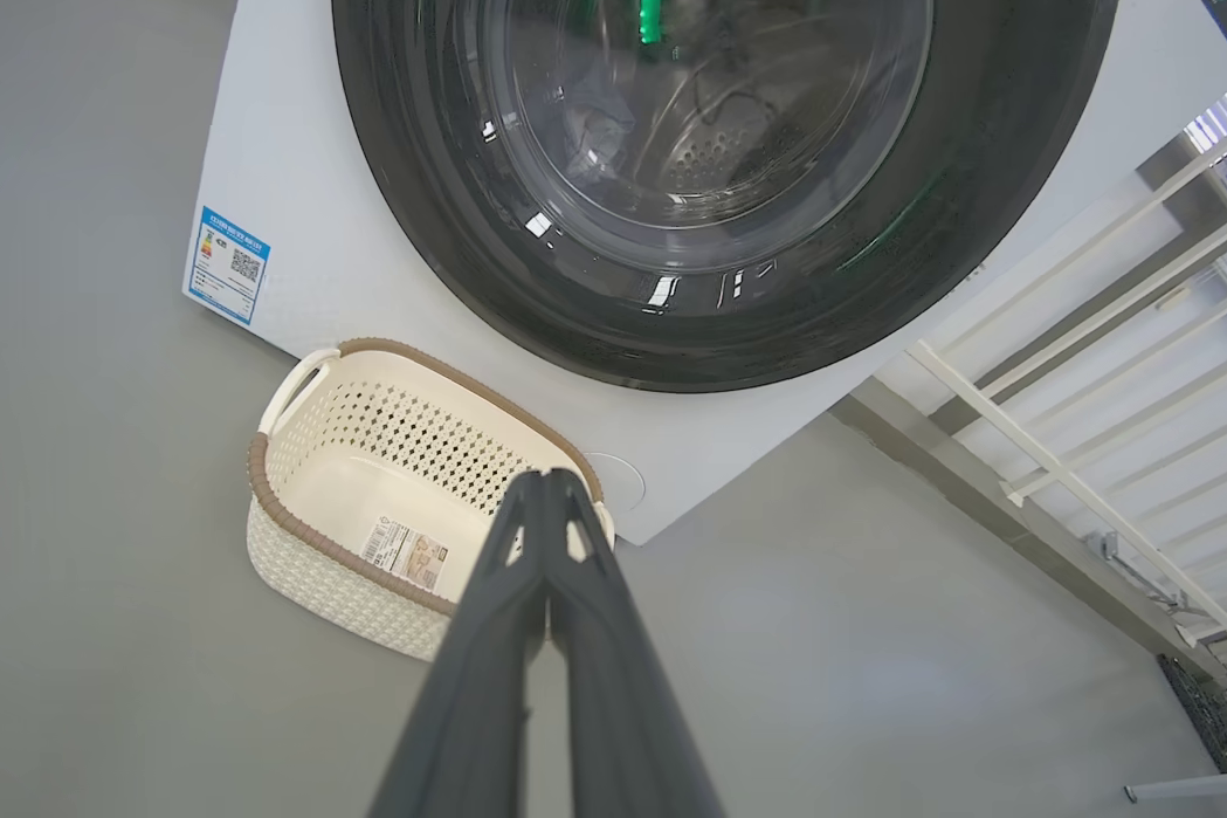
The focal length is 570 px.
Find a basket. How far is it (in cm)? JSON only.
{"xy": [390, 453], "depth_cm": 57.5}
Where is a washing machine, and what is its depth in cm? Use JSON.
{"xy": [649, 187], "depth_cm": 43.8}
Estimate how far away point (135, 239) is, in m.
0.587
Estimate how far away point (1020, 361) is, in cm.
131.1
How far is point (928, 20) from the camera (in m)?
0.330
